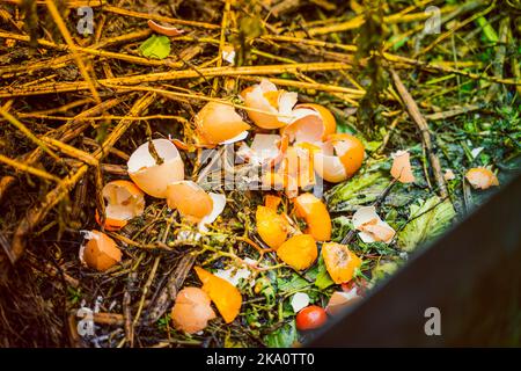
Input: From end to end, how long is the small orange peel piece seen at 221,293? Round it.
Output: 4 centimetres
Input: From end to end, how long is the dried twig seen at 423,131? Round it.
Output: 12 centimetres
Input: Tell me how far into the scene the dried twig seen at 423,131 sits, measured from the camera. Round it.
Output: 65 centimetres
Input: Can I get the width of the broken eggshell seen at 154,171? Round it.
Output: 4 centimetres
